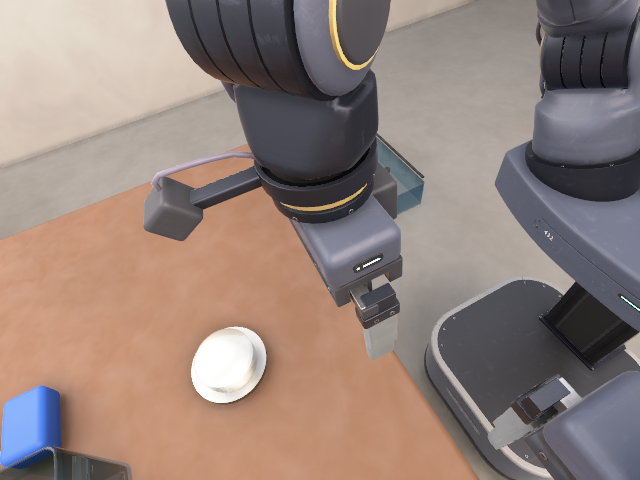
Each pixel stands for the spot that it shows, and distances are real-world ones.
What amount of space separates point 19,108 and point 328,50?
2801 mm

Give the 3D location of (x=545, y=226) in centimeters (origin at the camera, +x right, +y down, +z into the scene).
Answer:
(34.6, -2.1, 55.3)

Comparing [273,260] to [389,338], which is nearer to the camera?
[389,338]

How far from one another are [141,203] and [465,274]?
4.093 ft

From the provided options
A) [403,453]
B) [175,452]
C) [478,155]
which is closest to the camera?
[403,453]

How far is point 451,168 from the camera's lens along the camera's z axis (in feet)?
6.139

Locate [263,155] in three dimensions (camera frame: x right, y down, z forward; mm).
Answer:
(-29, -43, 183)

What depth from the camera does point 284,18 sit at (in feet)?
0.365

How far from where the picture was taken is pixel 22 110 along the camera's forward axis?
7.093 feet

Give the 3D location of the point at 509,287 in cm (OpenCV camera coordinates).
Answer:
(60.7, 15.2, 115.3)

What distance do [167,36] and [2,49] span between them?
2.796 ft

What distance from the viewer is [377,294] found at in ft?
0.696

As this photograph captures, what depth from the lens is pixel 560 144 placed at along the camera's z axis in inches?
20.57

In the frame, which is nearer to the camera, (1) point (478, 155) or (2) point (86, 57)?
(1) point (478, 155)

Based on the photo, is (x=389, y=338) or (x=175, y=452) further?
(x=175, y=452)

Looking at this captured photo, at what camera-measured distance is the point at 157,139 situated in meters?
2.327

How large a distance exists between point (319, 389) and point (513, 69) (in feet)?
8.715

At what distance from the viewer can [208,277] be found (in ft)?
1.875

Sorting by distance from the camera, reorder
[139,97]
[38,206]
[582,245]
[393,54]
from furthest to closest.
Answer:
[393,54] → [139,97] → [38,206] → [582,245]

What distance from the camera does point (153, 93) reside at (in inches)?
95.58

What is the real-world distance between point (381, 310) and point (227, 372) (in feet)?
0.963

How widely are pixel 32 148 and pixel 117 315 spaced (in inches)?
96.83

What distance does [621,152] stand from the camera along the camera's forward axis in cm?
49.8
